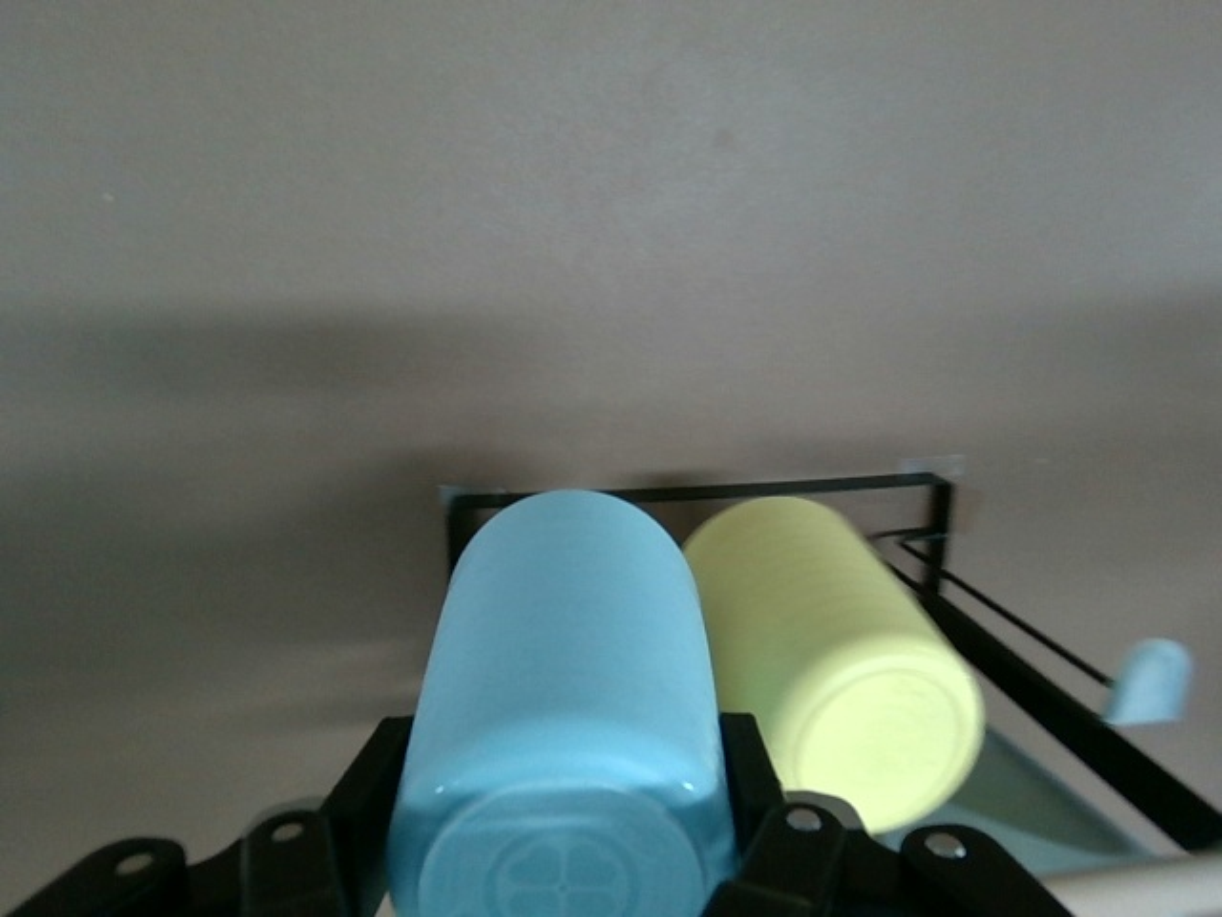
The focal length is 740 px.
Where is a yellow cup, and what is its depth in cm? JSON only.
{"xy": [860, 692], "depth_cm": 19.5}
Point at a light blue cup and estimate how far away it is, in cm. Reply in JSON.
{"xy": [562, 791], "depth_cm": 11.1}
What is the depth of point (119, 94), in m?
0.251
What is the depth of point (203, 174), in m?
0.263
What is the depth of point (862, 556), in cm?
23.6
